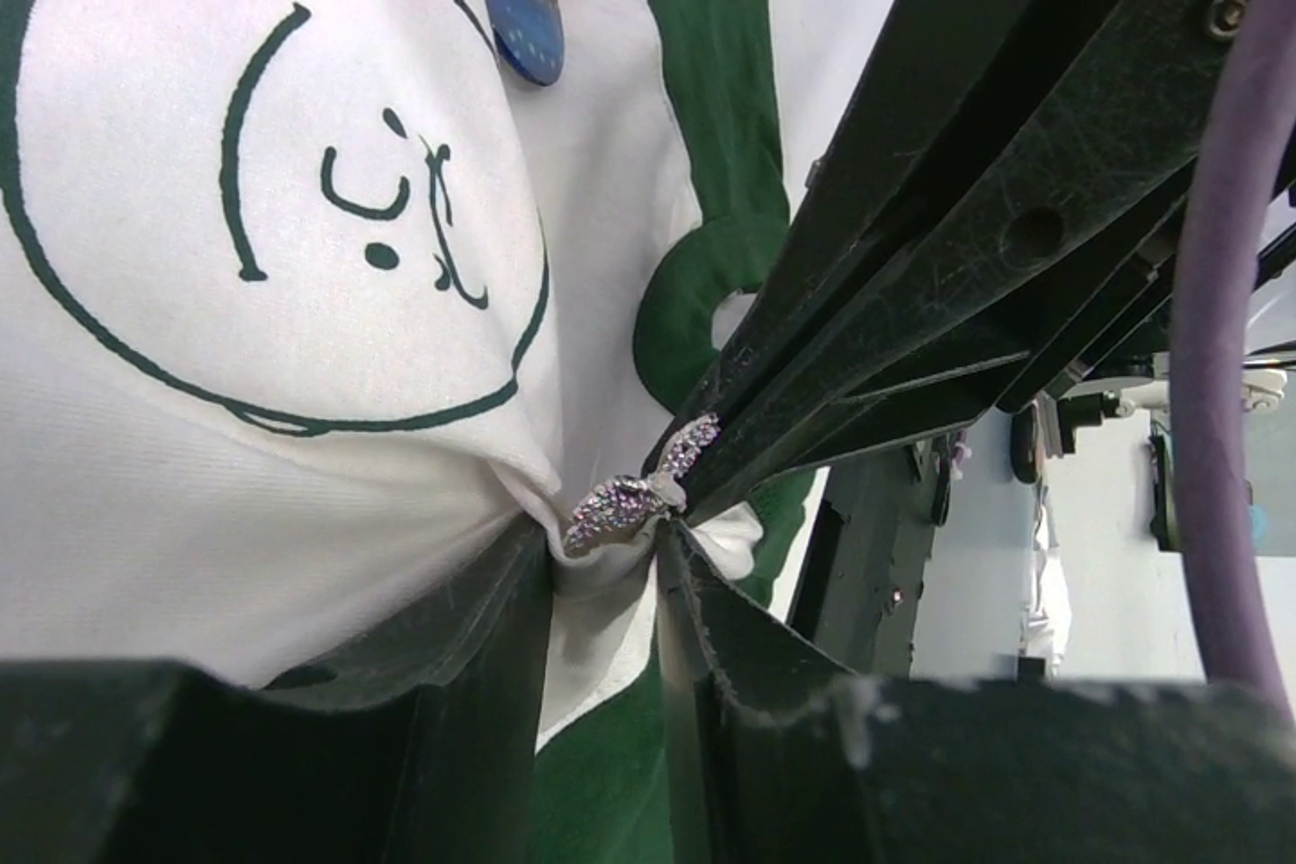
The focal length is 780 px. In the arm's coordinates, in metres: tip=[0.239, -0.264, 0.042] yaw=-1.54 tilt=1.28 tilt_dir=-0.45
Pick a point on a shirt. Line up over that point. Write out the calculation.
Shirt: at (141, 360)
Where the gripper would land: (488, 530)
Error right in the image ≈ -0.070 m
Error up in the image ≈ 0.023 m
Image right, in the arm's axes = (cos(yaw), sin(yaw)) = (cos(-1.54), sin(-1.54)) = (0.031, -1.000)
Image up, in the arm's axes = (-sin(yaw), cos(yaw)) = (1.000, 0.031)
Move = error right * image right + error up * image up = -0.070 * (0.031, -1.000) + 0.023 * (1.000, 0.031) = (0.021, 0.071) m
Goal = tip + move = (0.239, -0.264) + (0.021, 0.071) = (0.260, -0.193) m
Length of the move = sqrt(0.021^2 + 0.071^2) = 0.074 m
Lined up to begin with (within 0.02 m)? 0.074 >= 0.02, so no
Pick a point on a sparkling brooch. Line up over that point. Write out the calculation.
Sparkling brooch: at (636, 497)
Where the gripper would land: (488, 530)
Error right in the image ≈ 0.006 m
Error up in the image ≈ 0.006 m
Image right, in the arm's axes = (cos(yaw), sin(yaw)) = (cos(-1.54), sin(-1.54)) = (0.031, -1.000)
Image up, in the arm's axes = (-sin(yaw), cos(yaw)) = (1.000, 0.031)
Move = error right * image right + error up * image up = 0.006 * (0.031, -1.000) + 0.006 * (1.000, 0.031) = (0.006, -0.006) m
Goal = tip + move = (0.239, -0.264) + (0.006, -0.006) = (0.245, -0.270) m
Length of the move = sqrt(0.006^2 + (-0.006)^2) = 0.008 m
Lined up to begin with (within 0.02 m)? 0.008 < 0.02, so yes
